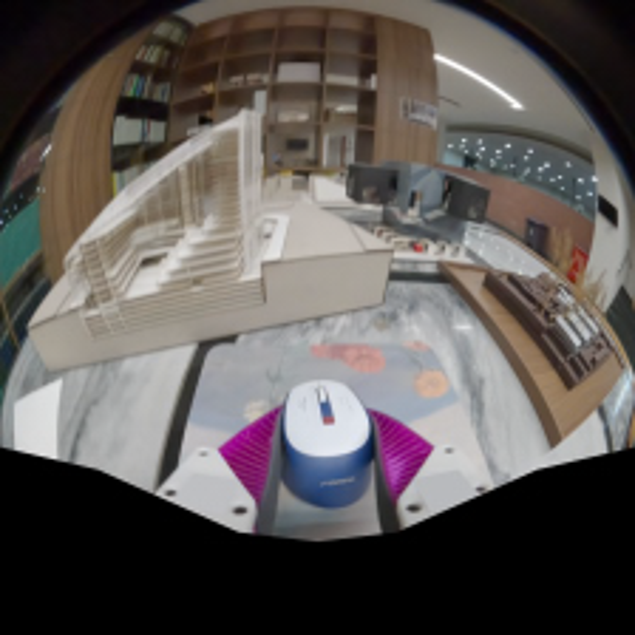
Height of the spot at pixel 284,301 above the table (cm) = 3.4
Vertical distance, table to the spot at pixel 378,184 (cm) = 14.4
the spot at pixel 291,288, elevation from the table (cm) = 4.9
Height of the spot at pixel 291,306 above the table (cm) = 2.6
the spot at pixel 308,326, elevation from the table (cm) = 0.0
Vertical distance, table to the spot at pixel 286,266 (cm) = 7.7
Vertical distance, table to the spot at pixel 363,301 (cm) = 1.5
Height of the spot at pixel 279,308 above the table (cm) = 2.5
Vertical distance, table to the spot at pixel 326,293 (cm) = 3.5
